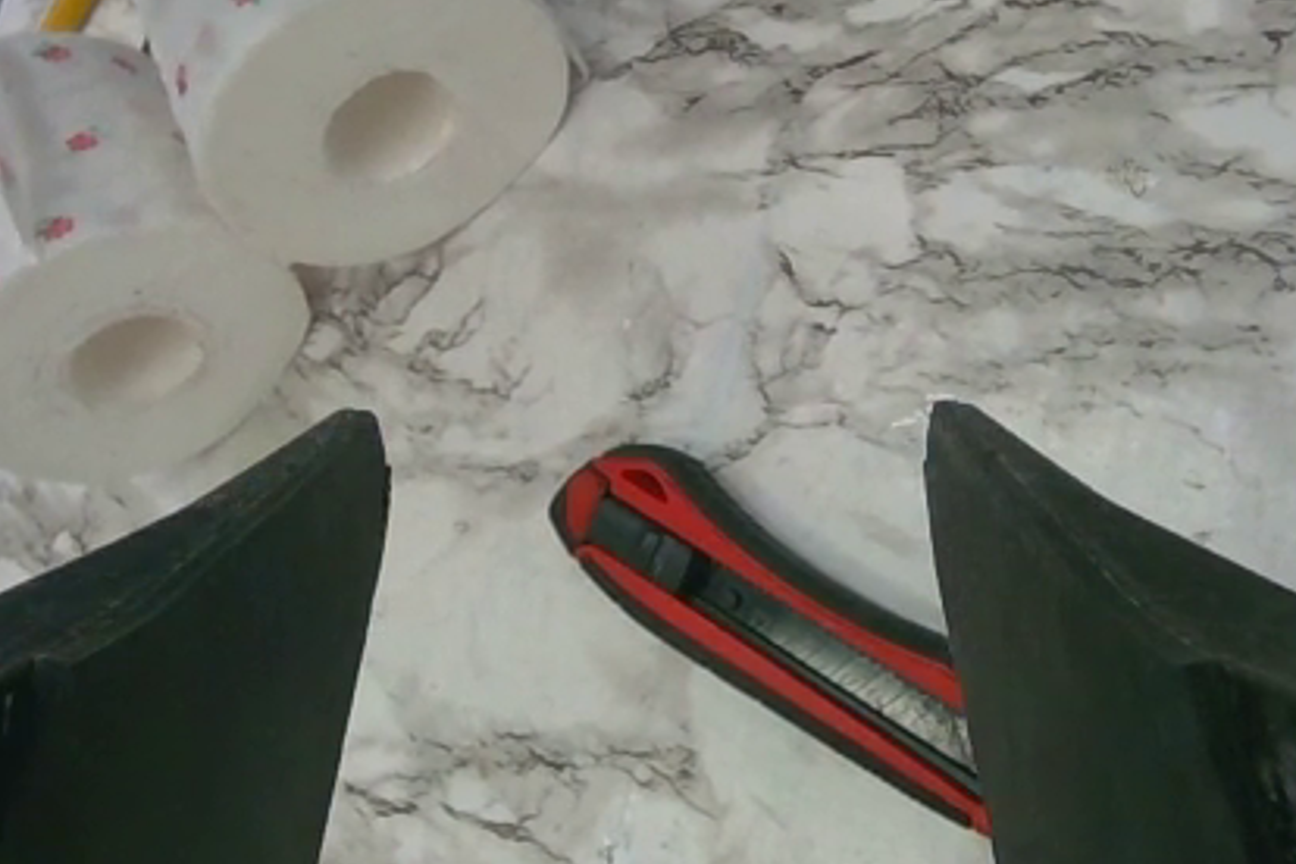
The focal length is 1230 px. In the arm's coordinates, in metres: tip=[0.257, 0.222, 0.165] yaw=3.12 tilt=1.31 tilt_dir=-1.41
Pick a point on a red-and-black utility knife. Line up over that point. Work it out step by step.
Red-and-black utility knife: pixel (652, 527)
Spot straight below the gripper: (1063, 581)
Gap right in the picture ≈ -0.095 m
Gap up in the picture ≈ 0.019 m
Picture right, in the arm's axes = (cos(yaw), sin(yaw)) = (cos(3.12), sin(3.12)) = (-1.000, 0.022)
Picture up, in the arm's axes = (-sin(yaw), cos(yaw)) = (-0.022, -1.000)
Move = gap right × picture right + gap up × picture up = -0.095 × (-1.000, 0.022) + 0.019 × (-0.022, -1.000) = (0.095, -0.021) m
Goal = tip + move = (0.257, 0.222) + (0.095, -0.021) = (0.352, 0.201) m
Length of the move = √(0.095² + (-0.021)²) = 0.097 m
Lined up already (within 0.02 m)? 0.097 ≥ 0.02, so no
